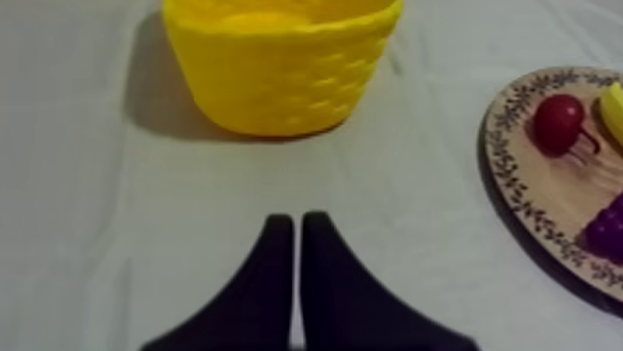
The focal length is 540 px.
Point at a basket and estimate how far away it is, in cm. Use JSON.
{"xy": [281, 4], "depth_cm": 60.8}
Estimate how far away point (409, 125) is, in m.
0.482
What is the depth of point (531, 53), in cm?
58.6
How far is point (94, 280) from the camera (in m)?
0.344
